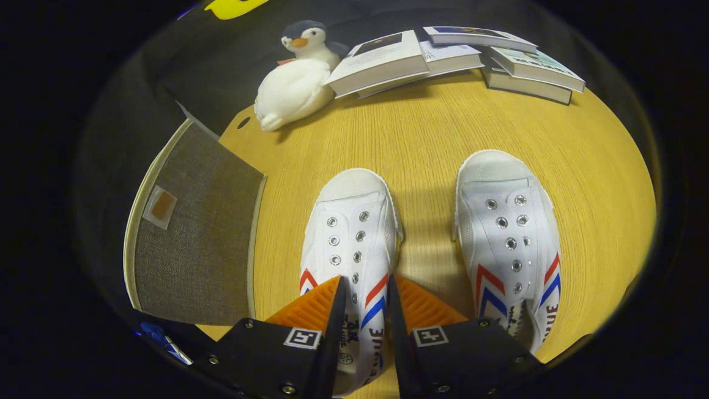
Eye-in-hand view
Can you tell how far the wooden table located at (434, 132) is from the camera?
Roughly 8.8 inches.
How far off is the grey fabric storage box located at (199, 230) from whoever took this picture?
Roughly 6.9 inches.
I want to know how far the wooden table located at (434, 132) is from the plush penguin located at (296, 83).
Roughly 9.9 inches.
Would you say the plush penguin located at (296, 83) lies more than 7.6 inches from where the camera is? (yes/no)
Yes.
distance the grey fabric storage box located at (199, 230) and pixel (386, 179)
Roughly 9.0 inches.
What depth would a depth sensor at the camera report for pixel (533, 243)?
Roughly 3.6 inches.
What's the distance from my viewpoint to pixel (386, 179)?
Roughly 8.7 inches.
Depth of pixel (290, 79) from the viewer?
Roughly 11.2 inches.
